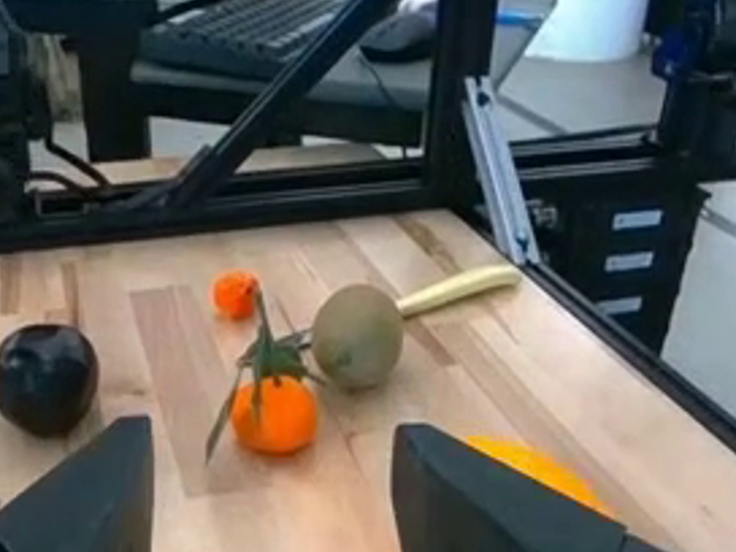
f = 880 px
Which of the surface at (734, 507) and the surface at (361, 6) is at the front, depth-wise? -> the surface at (734, 507)
Which of the surface at (518, 280) and the surface at (626, 77) is at the front, depth-wise? -> the surface at (518, 280)
Which of the surface at (309, 220) and the surface at (115, 412) is at the front, depth-wise? -> the surface at (115, 412)
What depth does the camera see the surface at (380, 409) at? Give it in centimeters. -> 48.6 centimeters
